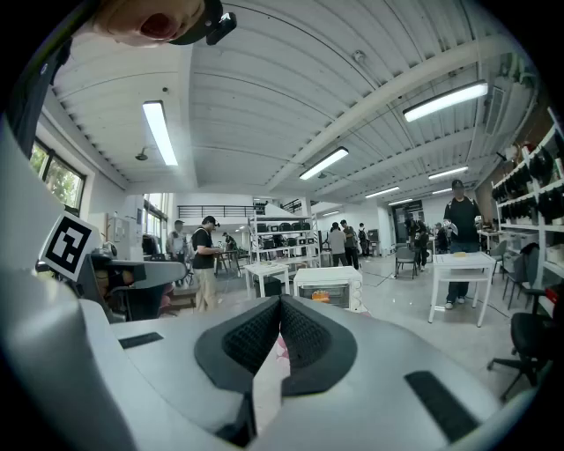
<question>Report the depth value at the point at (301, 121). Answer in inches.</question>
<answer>64.9 in</answer>
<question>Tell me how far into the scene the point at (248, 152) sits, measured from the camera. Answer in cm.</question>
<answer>225.2 cm</answer>
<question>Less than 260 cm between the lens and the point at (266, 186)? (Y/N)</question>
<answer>N</answer>
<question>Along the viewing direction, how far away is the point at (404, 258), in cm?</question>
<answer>257.3 cm</answer>
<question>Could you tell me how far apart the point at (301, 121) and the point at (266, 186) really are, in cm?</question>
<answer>234.0 cm</answer>
